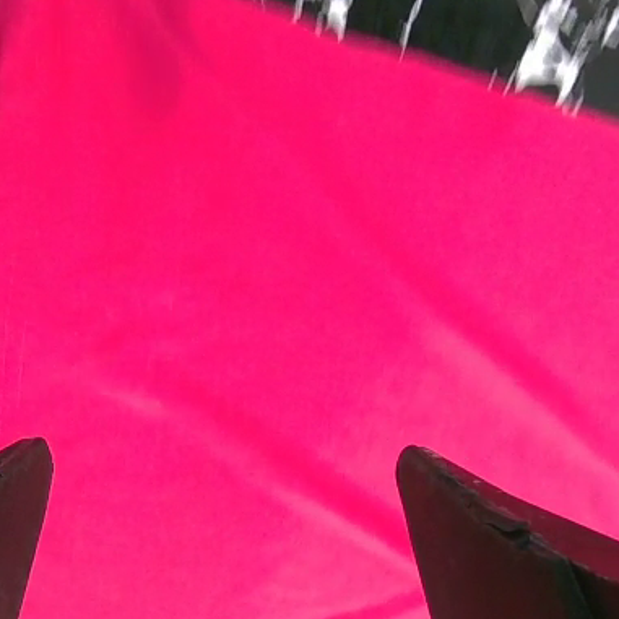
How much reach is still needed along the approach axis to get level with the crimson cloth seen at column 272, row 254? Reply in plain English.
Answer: The fingertips would draw level with the crimson cloth seen at column 272, row 254 after a forward move of 0.128 m.
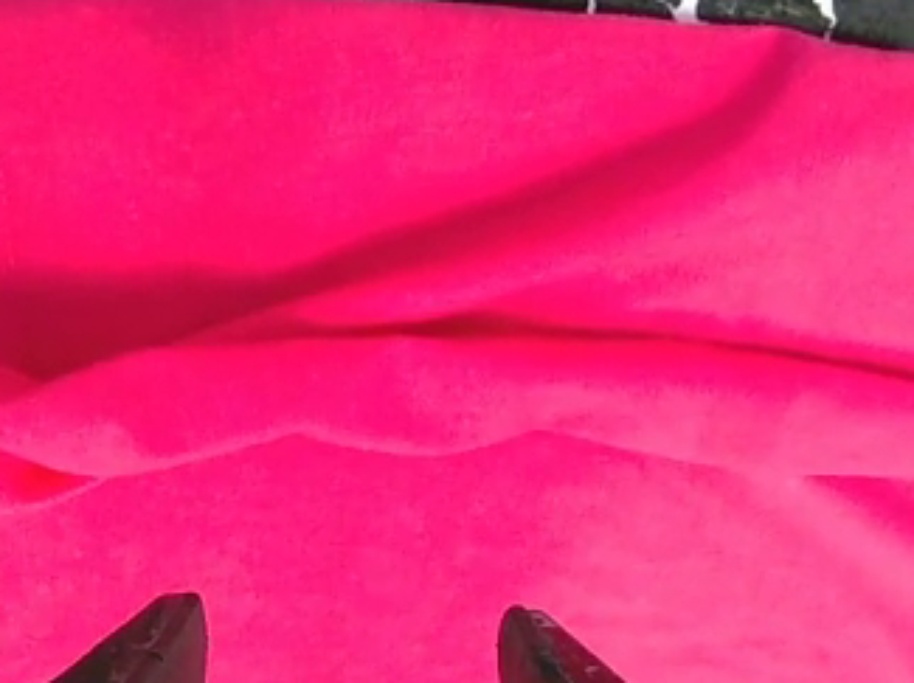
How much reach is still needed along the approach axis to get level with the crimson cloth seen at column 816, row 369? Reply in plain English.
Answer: The fingertips would draw level with the crimson cloth seen at column 816, row 369 after a forward move of 0.108 m.
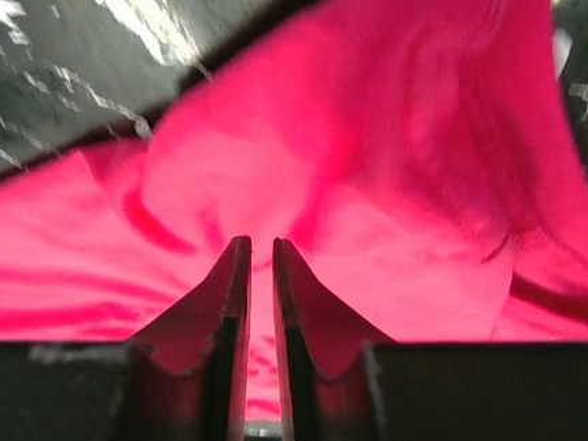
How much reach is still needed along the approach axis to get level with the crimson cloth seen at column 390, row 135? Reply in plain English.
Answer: The fingertips would draw level with the crimson cloth seen at column 390, row 135 after a forward move of 0.025 m.
